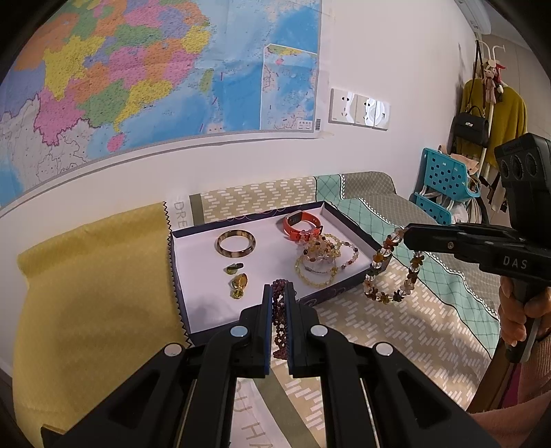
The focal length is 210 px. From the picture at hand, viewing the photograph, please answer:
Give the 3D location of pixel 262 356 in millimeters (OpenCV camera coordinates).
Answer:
(-5, 44, 70)

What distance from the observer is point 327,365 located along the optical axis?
0.201 ft

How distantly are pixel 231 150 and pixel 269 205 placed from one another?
146mm

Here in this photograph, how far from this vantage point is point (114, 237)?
0.314m

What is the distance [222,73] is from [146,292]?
37.5 centimetres

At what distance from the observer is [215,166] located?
1.255ft

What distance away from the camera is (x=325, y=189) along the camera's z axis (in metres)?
0.512

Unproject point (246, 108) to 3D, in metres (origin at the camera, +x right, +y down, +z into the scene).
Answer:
(-0.056, -0.246, 0.343)

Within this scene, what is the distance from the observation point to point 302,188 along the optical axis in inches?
18.88

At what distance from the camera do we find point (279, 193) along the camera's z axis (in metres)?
0.458

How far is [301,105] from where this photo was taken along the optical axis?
38.8cm

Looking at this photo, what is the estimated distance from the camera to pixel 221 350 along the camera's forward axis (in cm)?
6.7

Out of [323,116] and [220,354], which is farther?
[323,116]

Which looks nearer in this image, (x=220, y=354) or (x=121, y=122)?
(x=220, y=354)

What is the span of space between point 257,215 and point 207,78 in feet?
0.879

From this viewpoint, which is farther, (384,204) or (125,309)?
(384,204)

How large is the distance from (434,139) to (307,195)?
31.12 inches

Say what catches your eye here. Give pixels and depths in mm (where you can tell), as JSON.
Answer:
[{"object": "dark purple beaded bracelet", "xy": [278, 317]}, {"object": "jewelry box", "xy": [193, 303], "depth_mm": 239}, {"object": "bed", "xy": [397, 342]}, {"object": "amber flower-bead bracelet", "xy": [390, 272]}]
